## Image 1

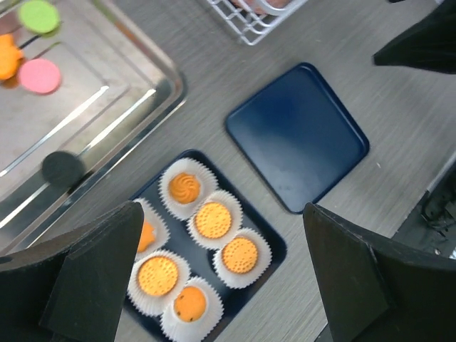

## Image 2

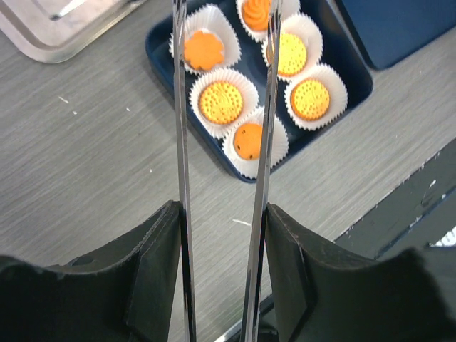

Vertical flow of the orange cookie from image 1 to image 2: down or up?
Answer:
up
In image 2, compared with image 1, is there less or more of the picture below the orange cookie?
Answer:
more
